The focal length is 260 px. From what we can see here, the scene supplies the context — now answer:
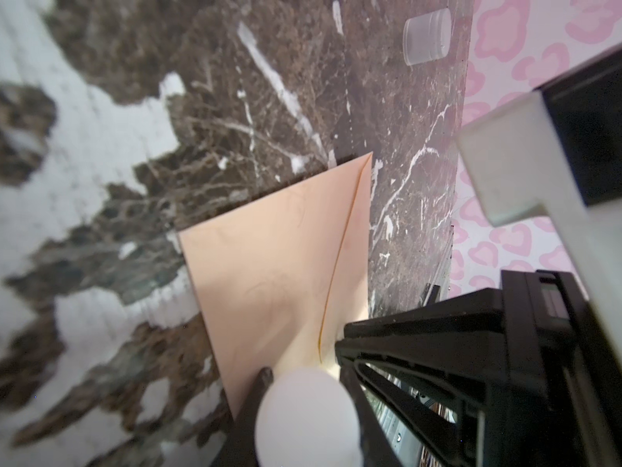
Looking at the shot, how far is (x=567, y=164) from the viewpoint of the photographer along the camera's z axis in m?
0.062

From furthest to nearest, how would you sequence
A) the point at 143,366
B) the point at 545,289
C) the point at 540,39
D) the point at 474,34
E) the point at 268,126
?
the point at 474,34 > the point at 540,39 > the point at 545,289 > the point at 268,126 > the point at 143,366

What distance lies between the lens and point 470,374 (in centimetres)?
9.0

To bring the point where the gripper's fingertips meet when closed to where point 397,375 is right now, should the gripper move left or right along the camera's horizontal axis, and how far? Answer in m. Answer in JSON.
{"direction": "right", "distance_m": 0.048}

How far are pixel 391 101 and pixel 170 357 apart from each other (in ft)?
0.578

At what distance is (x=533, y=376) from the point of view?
8.1 cm

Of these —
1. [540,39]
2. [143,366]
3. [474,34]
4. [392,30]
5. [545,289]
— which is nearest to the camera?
[143,366]

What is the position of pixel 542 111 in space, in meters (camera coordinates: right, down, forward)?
(0.054, -0.027, 0.062)

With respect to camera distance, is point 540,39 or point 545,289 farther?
point 540,39

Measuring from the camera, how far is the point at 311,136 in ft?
0.336

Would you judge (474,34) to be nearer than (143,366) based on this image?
No

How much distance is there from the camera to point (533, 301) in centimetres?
10.7

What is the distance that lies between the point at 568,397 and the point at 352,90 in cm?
13.9

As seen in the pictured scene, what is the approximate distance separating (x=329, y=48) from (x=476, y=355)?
12.1 centimetres

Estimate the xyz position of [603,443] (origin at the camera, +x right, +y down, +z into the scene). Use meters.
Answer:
(0.074, 0.050, 0.068)

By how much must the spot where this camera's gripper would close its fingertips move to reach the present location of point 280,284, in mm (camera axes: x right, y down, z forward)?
(-8, -33, 1)

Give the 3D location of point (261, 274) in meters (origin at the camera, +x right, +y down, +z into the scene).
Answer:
(-0.016, 0.013, 0.086)

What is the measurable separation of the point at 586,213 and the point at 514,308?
54 mm

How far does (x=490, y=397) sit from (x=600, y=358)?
3.4 cm

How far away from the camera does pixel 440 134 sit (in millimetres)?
327

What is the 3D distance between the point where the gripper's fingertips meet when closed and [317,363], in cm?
3.3

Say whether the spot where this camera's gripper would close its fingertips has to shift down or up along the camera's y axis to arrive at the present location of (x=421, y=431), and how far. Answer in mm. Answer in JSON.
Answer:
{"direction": "down", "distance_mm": 32}

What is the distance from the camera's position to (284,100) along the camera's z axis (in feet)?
0.286

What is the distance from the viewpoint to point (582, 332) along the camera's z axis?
91 mm

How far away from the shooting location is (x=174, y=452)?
70 millimetres

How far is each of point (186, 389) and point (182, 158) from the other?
0.057 m

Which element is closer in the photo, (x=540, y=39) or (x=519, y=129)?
(x=519, y=129)
